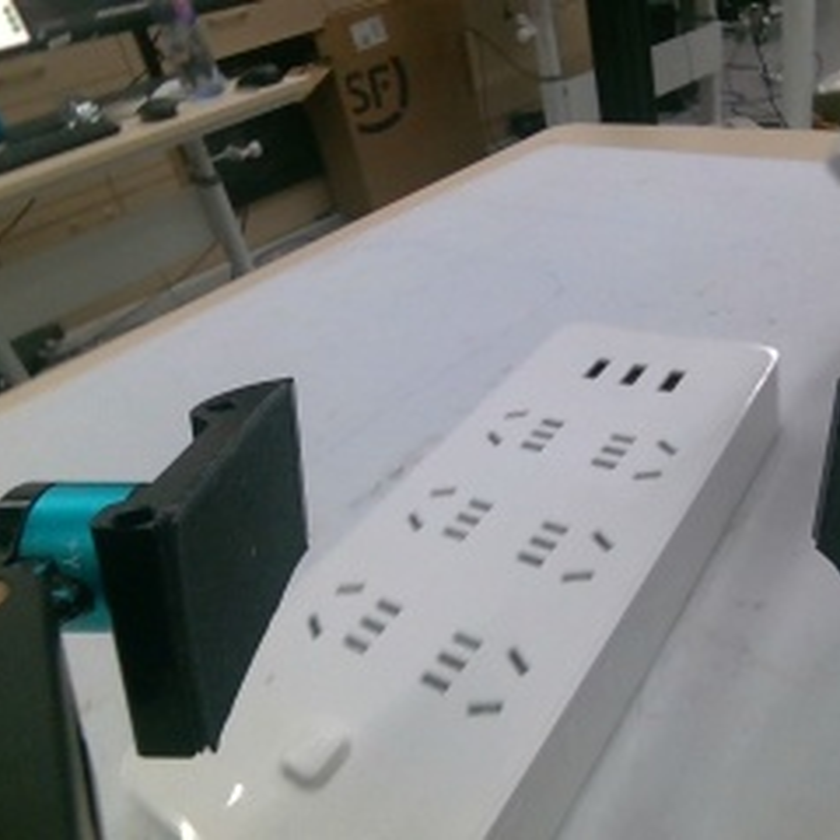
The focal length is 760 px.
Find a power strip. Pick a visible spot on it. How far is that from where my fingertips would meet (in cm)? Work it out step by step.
Where the fingertips would meet: at (563, 462), depth ≈ 11.2 cm
Power strip: at (470, 631), depth ≈ 18.2 cm
Ahead = object depth − fingertip depth = 18.2 − 11.2 = 7.0 cm
Right of the fingertips ≈ -1.5 cm
Down from the fingertips ≈ 4.5 cm
Total distance = √(ahead² + right² + down²) = √(7.0² + (-1.5)² + 4.5²) = 8.5 cm
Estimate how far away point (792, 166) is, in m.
0.48
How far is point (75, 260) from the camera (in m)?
1.73
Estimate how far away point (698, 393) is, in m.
0.24
